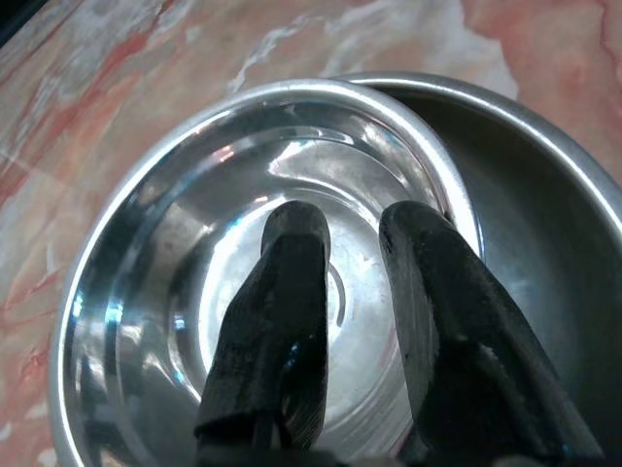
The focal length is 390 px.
depth of the surface at (x=340, y=201) - 161 millimetres.
farther of the surface at (x=174, y=160) and the surface at (x=322, y=305) - The surface at (x=174, y=160).
farther object (the surface at (x=541, y=133) | the surface at (x=422, y=284)) - The surface at (x=541, y=133).
